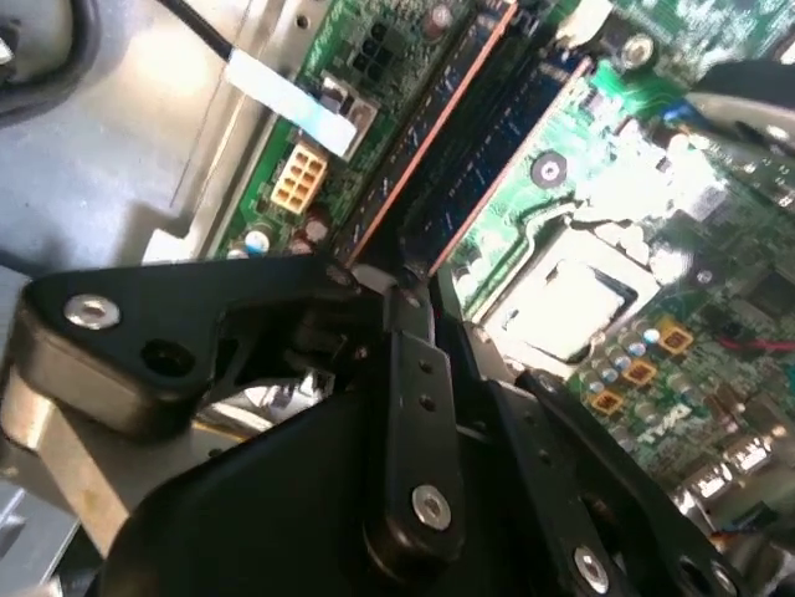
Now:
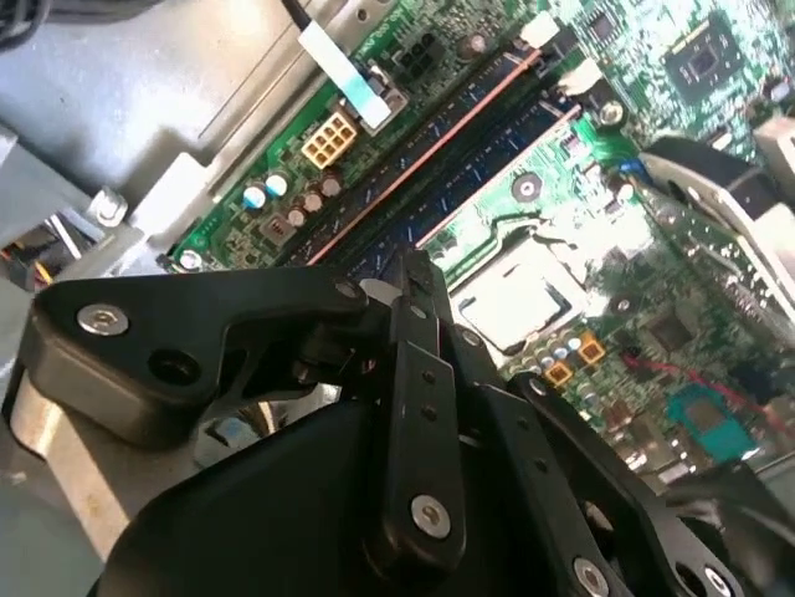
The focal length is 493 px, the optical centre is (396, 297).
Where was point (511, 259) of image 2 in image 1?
[550, 256]
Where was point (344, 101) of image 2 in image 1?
[301, 131]
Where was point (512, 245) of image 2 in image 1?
[548, 241]
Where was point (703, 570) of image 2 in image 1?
on the gripper
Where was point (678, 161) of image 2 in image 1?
[740, 93]
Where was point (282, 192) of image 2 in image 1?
[265, 248]
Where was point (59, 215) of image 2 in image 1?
hidden
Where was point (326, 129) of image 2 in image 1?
[291, 169]
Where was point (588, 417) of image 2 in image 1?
[687, 409]
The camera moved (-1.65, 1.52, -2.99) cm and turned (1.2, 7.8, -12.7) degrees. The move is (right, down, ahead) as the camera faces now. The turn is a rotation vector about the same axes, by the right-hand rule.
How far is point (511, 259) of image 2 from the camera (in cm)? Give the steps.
Same point in image 1: (550, 256)
Lens distortion: small
With the camera's turn undone = (550, 256) rotated by (-1.2, -7.8, 12.7) degrees = (483, 294)
Shift in y = 294 - 259 = 35 px
Pixels from centre = 294 - 297 = -3 px
Depth = (focal length * move down - pixels from centre * move ahead) / shift = (493 * 1.52 - (-3) * (-2.99)) / 35 = (749.36 - 8.97) / 35 = 740.39 / 35 = 21.2 cm
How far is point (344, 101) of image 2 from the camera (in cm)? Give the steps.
Same point in image 1: (301, 131)
Lens distortion: small
With the camera's turn undone = (301, 131) rotated by (-1.2, -7.8, 12.7) degrees = (270, 113)
Shift in x = 270 - 344 = -74 px
Pixels from centre = 270 - 396 = -126 px
Depth = (focal length * move right - pixels from centre * move ahead) / shift = (493 * (-1.65) - (-126) * (-2.99)) / (-74) = (-813.45 - 376.74) / (-74) = -1190.19 / (-74) = 16.1 cm
